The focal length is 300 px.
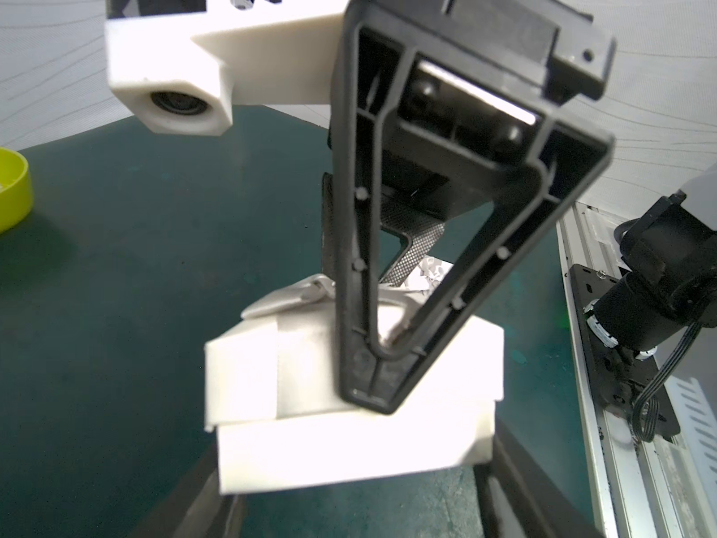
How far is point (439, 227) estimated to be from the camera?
0.475 feet

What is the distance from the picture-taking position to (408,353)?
7.5 centimetres

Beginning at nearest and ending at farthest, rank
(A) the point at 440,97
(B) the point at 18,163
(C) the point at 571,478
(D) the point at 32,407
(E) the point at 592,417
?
(A) the point at 440,97 < (D) the point at 32,407 < (C) the point at 571,478 < (E) the point at 592,417 < (B) the point at 18,163

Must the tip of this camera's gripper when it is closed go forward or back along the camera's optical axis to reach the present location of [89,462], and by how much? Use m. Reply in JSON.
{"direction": "forward", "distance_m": 0.099}

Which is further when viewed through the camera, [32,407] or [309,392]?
[32,407]

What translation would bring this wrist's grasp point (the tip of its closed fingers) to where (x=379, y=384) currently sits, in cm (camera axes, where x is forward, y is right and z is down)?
(-2.3, 0.6, -2.1)

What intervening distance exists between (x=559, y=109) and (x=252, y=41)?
0.248 ft

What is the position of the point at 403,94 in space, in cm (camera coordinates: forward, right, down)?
(6.5, 1.0, -3.6)

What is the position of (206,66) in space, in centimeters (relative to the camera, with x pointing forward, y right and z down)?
(8.0, -4.1, -5.1)

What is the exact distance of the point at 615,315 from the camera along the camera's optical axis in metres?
0.32

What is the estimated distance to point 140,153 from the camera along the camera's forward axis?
1.438 ft

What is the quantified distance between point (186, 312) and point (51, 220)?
201 millimetres

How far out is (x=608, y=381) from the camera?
0.30m

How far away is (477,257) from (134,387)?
26.8cm

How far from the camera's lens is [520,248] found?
6.8 centimetres

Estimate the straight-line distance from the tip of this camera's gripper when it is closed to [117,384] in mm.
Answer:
228

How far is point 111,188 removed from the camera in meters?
0.38

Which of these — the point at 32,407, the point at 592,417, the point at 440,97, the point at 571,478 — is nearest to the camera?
the point at 440,97

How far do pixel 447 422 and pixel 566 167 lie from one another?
0.06 metres

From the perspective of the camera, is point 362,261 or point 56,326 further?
point 56,326

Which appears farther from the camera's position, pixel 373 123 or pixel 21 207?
pixel 21 207

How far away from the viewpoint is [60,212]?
1.098 feet

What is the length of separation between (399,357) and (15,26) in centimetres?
60.8

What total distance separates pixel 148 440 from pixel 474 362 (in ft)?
0.77

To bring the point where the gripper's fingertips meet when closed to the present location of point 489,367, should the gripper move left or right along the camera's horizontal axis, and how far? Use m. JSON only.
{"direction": "right", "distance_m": 0.035}

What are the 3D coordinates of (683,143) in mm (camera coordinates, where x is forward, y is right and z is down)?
(471, 512, -185)

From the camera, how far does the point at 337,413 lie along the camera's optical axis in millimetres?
77
